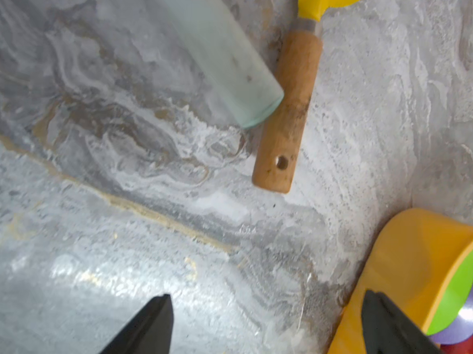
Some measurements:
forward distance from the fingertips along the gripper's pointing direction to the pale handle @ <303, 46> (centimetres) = 8.3
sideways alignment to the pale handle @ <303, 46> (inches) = right: 0.7
